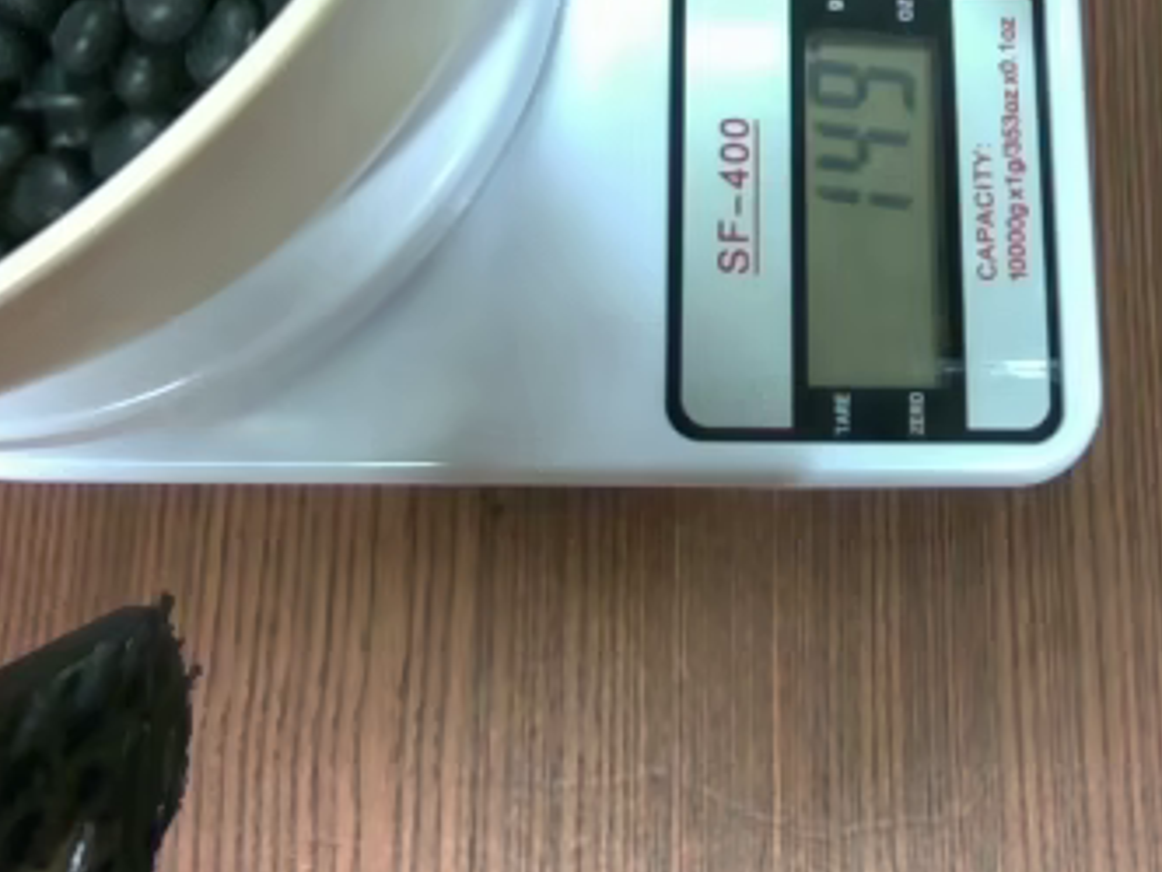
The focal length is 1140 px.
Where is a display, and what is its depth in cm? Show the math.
Pixel: (866, 82)
Edge pixels: (869, 35), (877, 386)
Apparent size = sqrt((877 - 869)**2 + (386 - 35)**2) = 351 px
Actual size ~ 5.1 cm
Depth = focal length * actual size / apparent size = 1140 * 5.1 / 351 = 16.6 cm
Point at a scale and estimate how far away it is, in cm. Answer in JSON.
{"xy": [705, 260], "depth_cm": 15.6}
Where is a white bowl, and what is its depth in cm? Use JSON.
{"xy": [362, 33], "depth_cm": 8.2}
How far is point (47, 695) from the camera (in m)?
0.077
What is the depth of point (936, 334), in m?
0.159
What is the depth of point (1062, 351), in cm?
16.0
